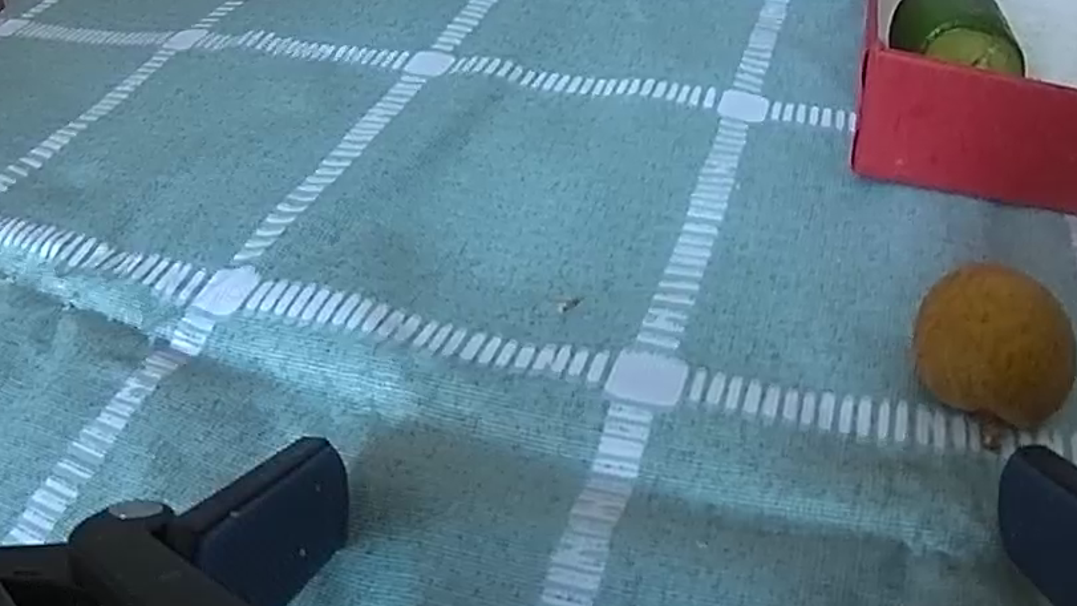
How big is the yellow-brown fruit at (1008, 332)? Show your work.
True size ≈ 2.7 cm
Opposite edges: (947, 408), (1045, 287)
Apparent size = √((1045 − 947)² + (408 − 287)²) = 156 px
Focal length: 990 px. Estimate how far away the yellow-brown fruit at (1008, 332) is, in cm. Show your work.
Depth = focal length × true size ÷ apparent size = 990 × 2.7 ÷ 156 = 17.1 cm
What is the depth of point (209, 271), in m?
0.192
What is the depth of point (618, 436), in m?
0.163
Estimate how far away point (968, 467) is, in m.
0.159
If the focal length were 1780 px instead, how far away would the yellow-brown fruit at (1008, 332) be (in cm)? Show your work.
Depth = focal length × true size ÷ apparent size = 1780 × 2.7 ÷ 156 = 30.8 cm
